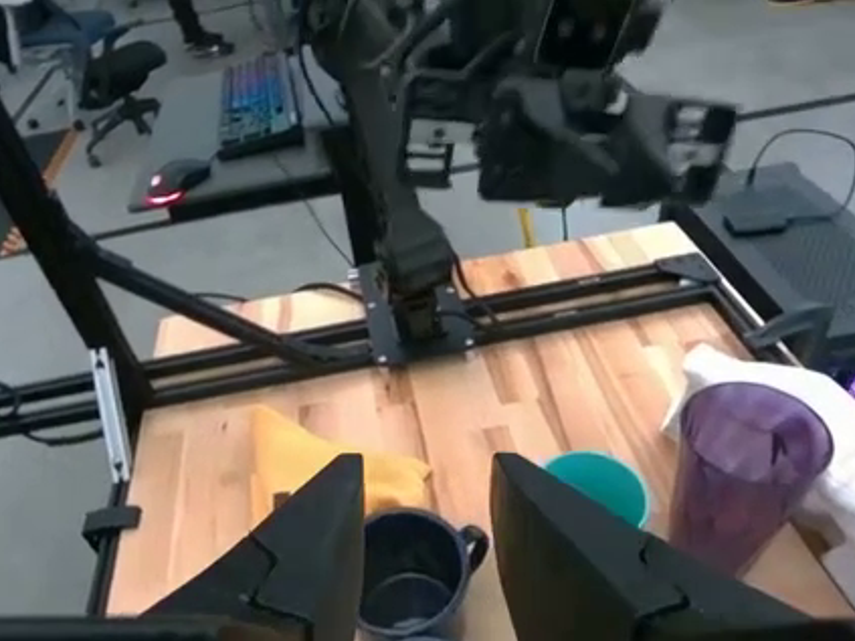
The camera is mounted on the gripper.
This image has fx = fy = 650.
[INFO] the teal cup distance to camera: 473 millimetres
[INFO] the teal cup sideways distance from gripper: 150 millimetres right
